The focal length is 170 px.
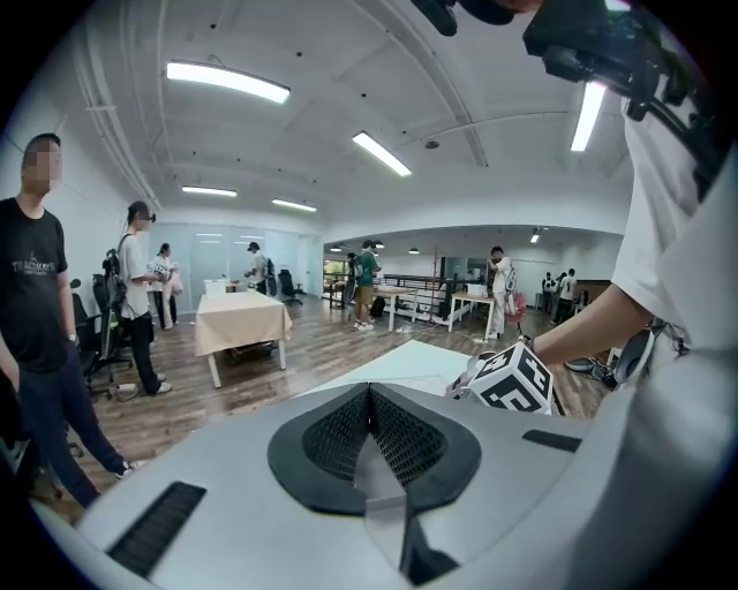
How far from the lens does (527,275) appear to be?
17.141ft

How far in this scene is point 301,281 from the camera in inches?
254.30

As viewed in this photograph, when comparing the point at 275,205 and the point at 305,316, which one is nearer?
the point at 305,316

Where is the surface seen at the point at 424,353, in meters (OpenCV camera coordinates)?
(0.247, 0.254, 0.739)

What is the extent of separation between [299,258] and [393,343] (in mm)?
5122

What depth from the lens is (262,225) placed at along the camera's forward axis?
4665mm

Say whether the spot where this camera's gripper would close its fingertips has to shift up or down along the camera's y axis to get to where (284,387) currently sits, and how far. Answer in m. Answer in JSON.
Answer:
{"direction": "down", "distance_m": 0.838}

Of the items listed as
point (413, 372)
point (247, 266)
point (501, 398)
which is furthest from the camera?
point (247, 266)

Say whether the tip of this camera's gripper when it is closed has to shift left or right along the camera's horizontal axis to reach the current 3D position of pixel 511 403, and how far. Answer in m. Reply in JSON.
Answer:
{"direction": "right", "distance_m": 0.143}

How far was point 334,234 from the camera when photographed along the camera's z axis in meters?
5.786

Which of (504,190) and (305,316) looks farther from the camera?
(305,316)

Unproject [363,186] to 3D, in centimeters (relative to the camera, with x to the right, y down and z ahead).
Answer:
(-16.8, -327.4, 464.6)

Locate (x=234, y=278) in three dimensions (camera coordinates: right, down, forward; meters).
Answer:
(-3.870, -0.528, 4.272)

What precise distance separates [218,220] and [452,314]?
20.762 ft

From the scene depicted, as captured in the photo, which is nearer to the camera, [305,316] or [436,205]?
[436,205]

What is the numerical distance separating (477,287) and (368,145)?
316.7 centimetres

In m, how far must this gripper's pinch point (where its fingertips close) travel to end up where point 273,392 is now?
1.785

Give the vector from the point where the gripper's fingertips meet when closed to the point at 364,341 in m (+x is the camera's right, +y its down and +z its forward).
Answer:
(-0.082, 0.681, 2.667)

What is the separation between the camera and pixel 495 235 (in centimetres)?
531.3

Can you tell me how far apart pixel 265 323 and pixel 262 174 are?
4282 mm

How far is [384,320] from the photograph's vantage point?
12.949 ft

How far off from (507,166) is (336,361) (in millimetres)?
4538

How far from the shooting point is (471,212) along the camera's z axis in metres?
3.035

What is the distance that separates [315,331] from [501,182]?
456.9 cm

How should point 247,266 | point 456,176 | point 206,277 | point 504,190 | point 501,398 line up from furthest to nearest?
point 247,266 > point 206,277 > point 456,176 > point 504,190 > point 501,398

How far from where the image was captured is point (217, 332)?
1238mm

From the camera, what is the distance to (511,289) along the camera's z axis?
255.7 cm
